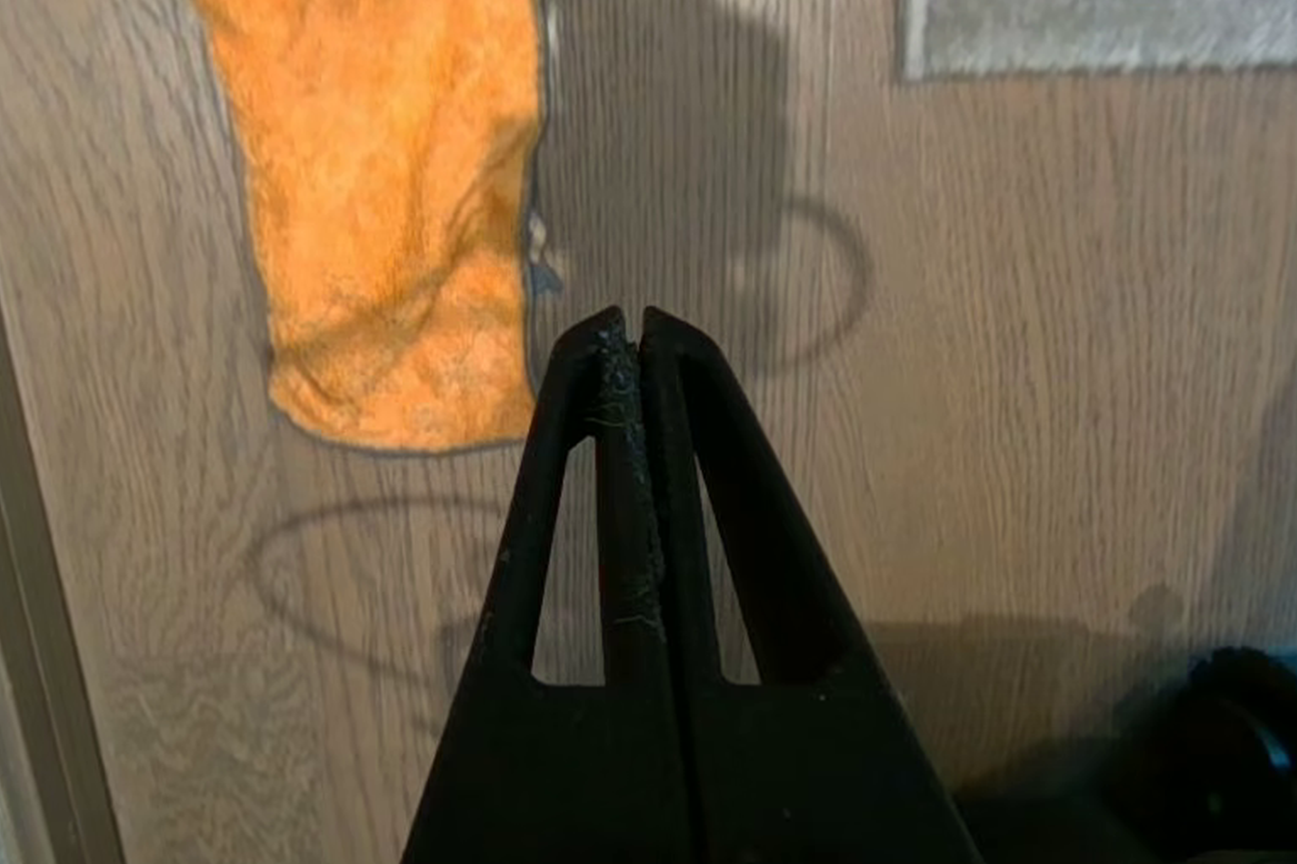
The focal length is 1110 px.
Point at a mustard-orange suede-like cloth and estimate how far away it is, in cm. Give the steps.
Position in the image: (376, 44)
Edges: (249, 212), (526, 166)
Span in the image = √((526 − 249)² + (212 − 166)²) = 281 px
Physical span ≈ 11.8 cm
Depth = focal length × physical span ÷ span in the image = 1110 × 11.8 ÷ 281 = 46.6 cm
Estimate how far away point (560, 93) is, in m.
0.465
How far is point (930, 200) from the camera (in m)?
0.476
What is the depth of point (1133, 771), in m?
0.571
